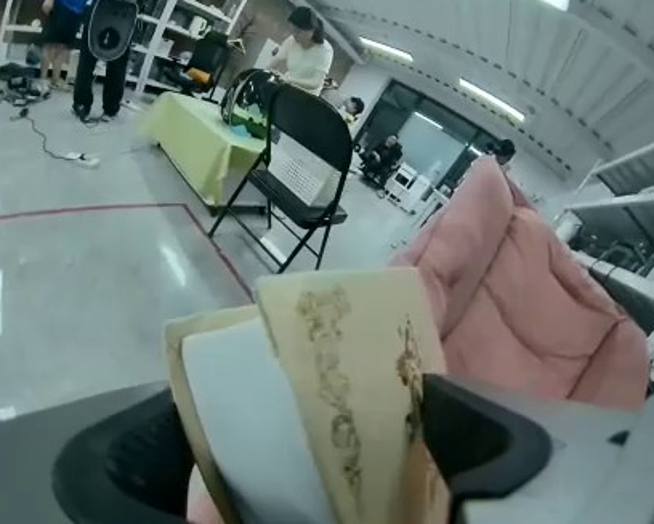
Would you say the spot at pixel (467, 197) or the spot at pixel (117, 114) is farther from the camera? the spot at pixel (117, 114)
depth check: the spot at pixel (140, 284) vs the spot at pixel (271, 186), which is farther the spot at pixel (271, 186)
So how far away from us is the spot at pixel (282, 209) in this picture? 980 mm
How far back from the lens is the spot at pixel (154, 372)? 584 mm
